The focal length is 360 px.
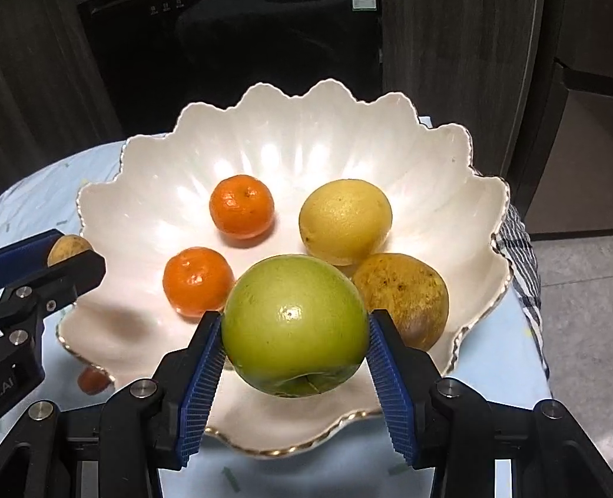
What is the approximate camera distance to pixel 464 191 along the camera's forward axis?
218mm

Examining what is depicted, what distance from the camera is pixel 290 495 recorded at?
0.16m

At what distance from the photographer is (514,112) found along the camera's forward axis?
2.223 ft

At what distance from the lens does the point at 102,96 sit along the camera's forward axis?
0.67m

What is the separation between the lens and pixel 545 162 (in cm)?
63.6

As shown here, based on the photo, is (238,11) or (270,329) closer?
(270,329)

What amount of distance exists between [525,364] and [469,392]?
0.14m

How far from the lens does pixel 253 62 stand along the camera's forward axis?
632 mm

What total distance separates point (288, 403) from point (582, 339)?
815 mm

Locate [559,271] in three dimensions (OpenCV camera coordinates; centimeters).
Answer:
(65.5, 6.9, 77.2)

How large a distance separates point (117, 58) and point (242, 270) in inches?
25.42

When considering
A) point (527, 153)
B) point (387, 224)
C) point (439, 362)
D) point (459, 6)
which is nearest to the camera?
point (439, 362)

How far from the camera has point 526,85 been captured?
0.62 meters

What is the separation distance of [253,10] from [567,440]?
698 millimetres

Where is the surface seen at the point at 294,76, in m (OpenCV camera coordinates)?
(-0.022, -0.337, 0.656)

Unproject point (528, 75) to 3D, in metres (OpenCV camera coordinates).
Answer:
(0.479, -0.359, 0.601)

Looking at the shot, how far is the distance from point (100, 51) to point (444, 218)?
74.8 centimetres

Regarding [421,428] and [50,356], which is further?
[50,356]

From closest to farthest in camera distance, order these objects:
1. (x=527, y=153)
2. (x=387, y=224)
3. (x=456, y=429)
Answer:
(x=456, y=429) → (x=387, y=224) → (x=527, y=153)

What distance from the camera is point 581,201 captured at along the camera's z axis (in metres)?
0.71

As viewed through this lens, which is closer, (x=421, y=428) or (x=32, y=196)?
(x=421, y=428)

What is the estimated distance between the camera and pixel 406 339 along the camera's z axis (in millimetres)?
161

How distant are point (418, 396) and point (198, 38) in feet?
2.33
